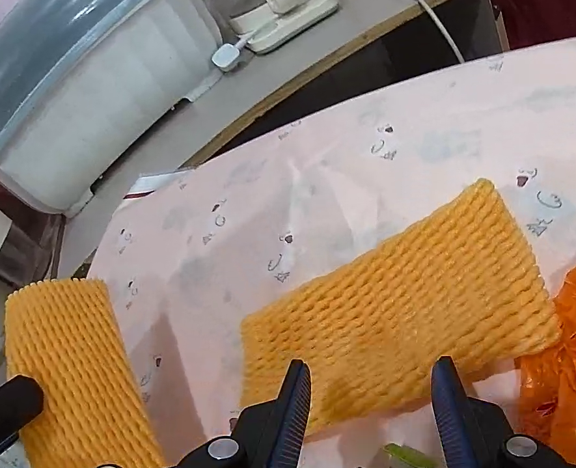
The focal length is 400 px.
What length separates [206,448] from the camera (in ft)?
0.251

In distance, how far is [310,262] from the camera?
0.681 ft

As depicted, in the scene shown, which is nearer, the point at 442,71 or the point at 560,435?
the point at 560,435

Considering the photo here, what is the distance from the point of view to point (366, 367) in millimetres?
140

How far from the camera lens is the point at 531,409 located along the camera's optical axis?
0.105 metres

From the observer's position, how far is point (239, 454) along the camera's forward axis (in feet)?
0.245

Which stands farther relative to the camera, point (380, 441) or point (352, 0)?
point (352, 0)

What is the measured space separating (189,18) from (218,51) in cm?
6.8

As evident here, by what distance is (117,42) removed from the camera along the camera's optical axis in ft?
1.423

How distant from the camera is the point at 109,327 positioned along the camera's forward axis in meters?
0.187

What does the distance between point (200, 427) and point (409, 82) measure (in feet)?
0.823

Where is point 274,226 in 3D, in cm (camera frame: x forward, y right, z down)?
(24.2, -0.8, -0.4)

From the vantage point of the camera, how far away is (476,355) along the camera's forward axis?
0.115 m

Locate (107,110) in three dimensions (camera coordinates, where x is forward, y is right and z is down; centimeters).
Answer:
(48.5, -24.6, -16.6)

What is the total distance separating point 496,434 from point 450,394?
1.8 cm

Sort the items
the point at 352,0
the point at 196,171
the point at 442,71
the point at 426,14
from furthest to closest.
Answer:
the point at 352,0 → the point at 426,14 → the point at 196,171 → the point at 442,71

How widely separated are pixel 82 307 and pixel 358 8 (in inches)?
18.85

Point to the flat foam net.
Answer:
(401, 304)
